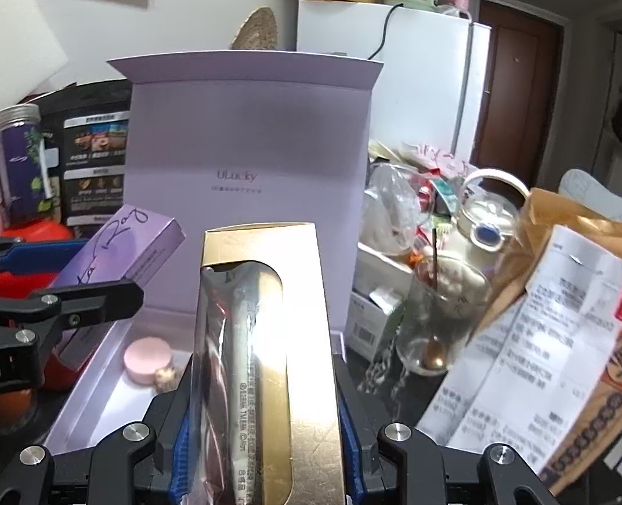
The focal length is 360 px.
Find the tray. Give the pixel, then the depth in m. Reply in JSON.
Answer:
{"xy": [95, 395], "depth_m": 0.257}

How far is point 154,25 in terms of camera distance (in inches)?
19.69

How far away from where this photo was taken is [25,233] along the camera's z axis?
24.5cm

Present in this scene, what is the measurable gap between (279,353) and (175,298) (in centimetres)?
26.2

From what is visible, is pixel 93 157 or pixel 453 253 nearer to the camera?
pixel 93 157

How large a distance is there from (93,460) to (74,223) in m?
0.33

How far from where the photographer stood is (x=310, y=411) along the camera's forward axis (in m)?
0.08

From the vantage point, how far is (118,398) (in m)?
0.28

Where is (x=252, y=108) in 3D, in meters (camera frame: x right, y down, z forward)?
(-0.048, -0.126, 0.291)

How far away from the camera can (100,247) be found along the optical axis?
0.540ft

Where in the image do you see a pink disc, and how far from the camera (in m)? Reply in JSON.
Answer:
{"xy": [147, 362], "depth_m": 0.306}

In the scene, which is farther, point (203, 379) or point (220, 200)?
point (220, 200)

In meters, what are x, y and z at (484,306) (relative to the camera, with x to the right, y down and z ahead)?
(0.143, 0.042, 0.267)

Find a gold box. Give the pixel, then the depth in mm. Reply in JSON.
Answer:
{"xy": [310, 395], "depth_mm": 84}

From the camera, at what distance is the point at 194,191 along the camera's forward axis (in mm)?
303

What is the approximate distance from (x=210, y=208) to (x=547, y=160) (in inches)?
146.66

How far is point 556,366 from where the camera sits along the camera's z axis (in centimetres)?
18.9

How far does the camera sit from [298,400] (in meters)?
0.08

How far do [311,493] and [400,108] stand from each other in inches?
35.86

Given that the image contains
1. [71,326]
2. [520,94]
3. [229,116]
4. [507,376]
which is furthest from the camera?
[520,94]
